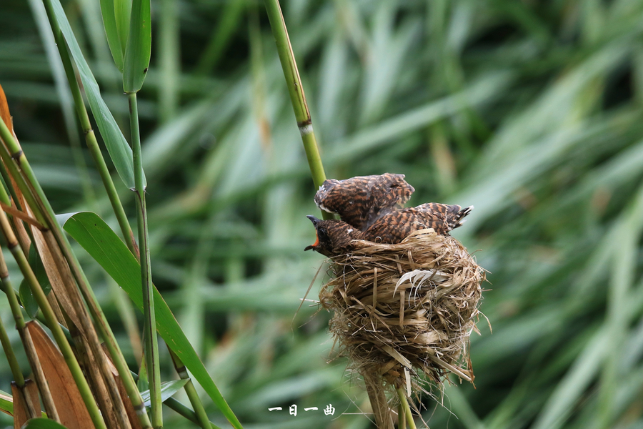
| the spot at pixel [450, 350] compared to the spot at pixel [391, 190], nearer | The spot at pixel [450, 350]. |
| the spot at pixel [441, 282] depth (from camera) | 0.441 metres. |
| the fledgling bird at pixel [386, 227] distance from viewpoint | 0.477 metres. |
